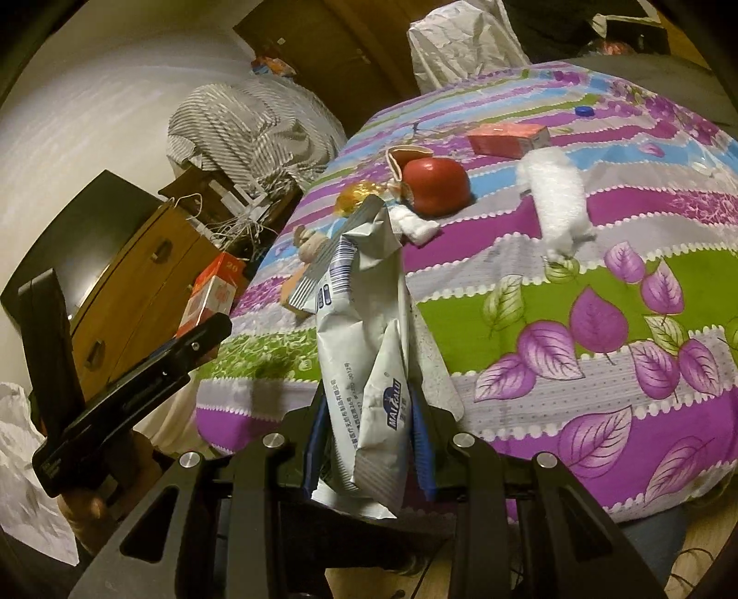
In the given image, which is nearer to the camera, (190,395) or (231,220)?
(190,395)

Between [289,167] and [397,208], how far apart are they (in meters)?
1.283

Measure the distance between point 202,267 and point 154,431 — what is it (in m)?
0.768

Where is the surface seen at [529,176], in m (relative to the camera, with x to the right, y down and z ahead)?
(0.157, -0.135, 0.220)

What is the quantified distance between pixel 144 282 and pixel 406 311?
1.014 meters

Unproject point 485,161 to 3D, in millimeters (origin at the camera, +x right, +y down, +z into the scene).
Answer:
(173, -226, 348)

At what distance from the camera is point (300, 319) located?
12.07 inches

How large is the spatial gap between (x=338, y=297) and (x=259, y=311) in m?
0.299

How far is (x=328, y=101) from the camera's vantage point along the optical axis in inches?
83.51

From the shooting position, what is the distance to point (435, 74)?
44.04 inches

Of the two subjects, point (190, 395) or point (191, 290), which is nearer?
point (190, 395)

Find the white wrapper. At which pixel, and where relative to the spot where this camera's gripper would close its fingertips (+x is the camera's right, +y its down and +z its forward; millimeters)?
(369, 332), offset (-1, -30, -21)

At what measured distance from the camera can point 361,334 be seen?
10.6 centimetres

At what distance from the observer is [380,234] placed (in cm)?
12.2

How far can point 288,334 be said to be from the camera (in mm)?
298

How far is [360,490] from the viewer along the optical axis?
82 mm

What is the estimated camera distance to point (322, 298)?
112mm

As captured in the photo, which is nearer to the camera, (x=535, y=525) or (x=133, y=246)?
(x=535, y=525)
